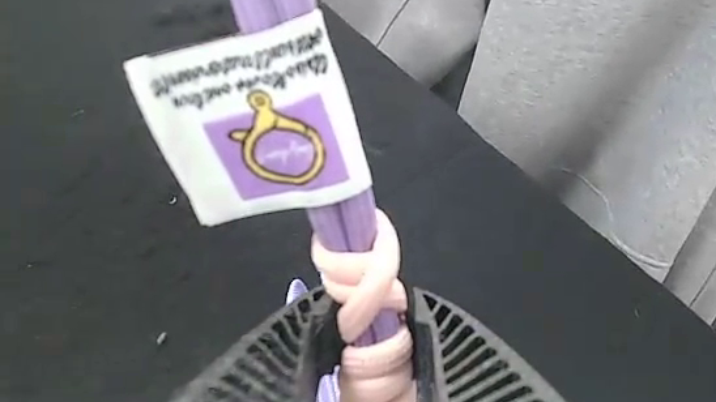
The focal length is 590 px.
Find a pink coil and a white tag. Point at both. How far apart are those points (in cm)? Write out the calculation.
Pink coil: at (361, 279), depth ≈ 11.7 cm
White tag: at (248, 114), depth ≈ 9.3 cm
Difference across the image ≈ 3.3 cm
Depth difference = 11.7 - 9.3 = 2.4 cm
Distance = √(difference across the image² + depth difference²) = √(3.3² + 2.4²) = 4.1 cm
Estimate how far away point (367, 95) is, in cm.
53.6
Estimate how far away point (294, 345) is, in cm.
10.8
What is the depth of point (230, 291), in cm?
40.8
